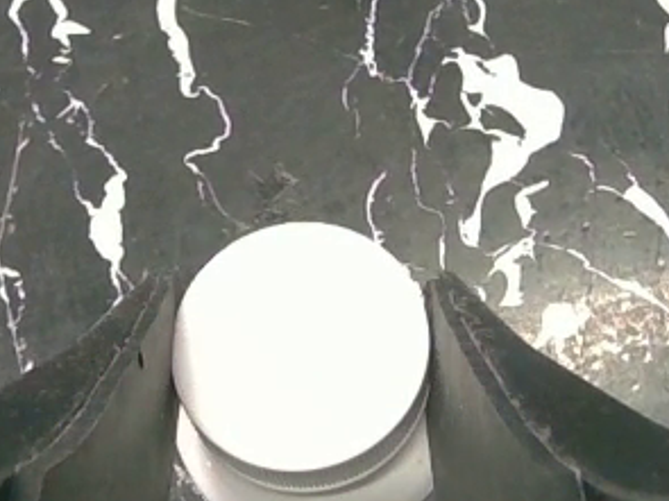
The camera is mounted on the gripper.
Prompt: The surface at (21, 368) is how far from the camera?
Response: Approx. 10.7 inches

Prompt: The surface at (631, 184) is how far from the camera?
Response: Approx. 9.5 inches

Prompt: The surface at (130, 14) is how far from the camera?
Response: Approx. 11.3 inches

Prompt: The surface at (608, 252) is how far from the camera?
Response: Approx. 9.4 inches

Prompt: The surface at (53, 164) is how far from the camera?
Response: Approx. 11.2 inches

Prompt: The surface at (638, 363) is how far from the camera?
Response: Approx. 9.2 inches

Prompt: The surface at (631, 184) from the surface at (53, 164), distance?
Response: Approx. 6.9 inches

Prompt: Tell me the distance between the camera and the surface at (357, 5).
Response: Approx. 10.6 inches

